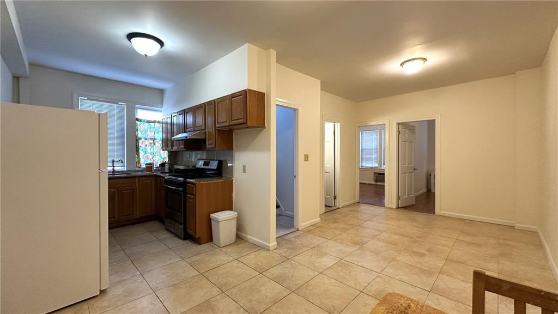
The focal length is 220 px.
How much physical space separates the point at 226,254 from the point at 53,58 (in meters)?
4.08

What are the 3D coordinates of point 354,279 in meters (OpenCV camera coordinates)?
(0.81, 1.32, 2.40)

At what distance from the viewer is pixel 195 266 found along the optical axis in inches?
106

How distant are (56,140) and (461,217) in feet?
21.2

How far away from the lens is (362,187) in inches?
361

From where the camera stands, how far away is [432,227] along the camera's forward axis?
4078 mm

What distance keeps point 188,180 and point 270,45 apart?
2307mm

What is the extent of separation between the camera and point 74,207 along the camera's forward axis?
202 cm

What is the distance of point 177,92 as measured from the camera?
186 inches

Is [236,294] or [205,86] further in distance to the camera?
[205,86]

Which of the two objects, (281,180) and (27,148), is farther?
(281,180)

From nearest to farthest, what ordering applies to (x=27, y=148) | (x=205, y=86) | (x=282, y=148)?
(x=27, y=148) < (x=205, y=86) < (x=282, y=148)

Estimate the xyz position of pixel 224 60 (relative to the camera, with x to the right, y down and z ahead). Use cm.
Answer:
(-84, -148, 344)

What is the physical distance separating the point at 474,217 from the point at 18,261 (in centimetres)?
659

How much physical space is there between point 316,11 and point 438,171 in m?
4.44

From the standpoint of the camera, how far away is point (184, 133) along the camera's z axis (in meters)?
4.09

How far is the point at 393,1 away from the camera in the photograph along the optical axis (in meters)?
2.15

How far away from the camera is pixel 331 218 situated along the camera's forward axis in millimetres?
4680

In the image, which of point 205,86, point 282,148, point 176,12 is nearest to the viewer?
point 176,12

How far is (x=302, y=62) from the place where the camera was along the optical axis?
3572mm

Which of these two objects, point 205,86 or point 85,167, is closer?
point 85,167

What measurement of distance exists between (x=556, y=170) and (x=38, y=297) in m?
5.27

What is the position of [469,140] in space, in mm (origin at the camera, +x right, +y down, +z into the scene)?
(3874, -338, 4539)
